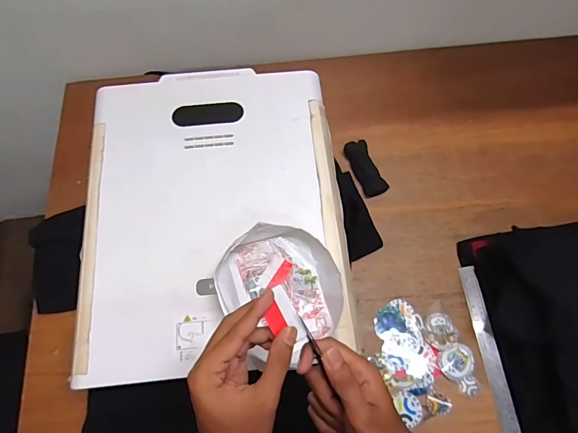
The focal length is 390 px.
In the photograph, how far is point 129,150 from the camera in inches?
25.76

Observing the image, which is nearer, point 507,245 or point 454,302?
point 507,245

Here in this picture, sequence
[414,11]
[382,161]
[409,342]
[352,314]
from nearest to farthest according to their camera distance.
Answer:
[352,314], [409,342], [382,161], [414,11]

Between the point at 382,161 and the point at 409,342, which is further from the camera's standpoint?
the point at 382,161

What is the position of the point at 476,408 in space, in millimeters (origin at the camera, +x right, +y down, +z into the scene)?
(320, 327, 668)

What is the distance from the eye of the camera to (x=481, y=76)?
0.920 metres

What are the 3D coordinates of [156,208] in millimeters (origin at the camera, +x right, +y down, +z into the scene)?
(-209, -13, 617)

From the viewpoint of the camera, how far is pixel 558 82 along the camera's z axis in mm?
908

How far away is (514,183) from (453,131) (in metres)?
0.168

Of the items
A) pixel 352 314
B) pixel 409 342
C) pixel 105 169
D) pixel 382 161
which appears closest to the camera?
pixel 352 314

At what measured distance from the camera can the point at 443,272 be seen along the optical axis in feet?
2.480

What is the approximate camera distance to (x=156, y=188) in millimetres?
628

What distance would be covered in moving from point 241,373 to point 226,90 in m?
0.503

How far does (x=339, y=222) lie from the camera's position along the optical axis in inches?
24.52

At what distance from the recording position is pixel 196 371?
1.071 feet

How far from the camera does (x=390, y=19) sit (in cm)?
102.1

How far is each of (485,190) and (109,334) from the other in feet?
2.448

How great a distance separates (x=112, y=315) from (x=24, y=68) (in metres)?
1.501

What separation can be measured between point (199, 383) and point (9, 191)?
178.1cm

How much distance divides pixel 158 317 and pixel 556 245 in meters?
0.753

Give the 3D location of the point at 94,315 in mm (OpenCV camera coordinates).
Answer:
(-281, 143, 567)

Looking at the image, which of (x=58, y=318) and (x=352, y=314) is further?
(x=58, y=318)

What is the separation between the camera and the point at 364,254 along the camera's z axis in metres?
0.757
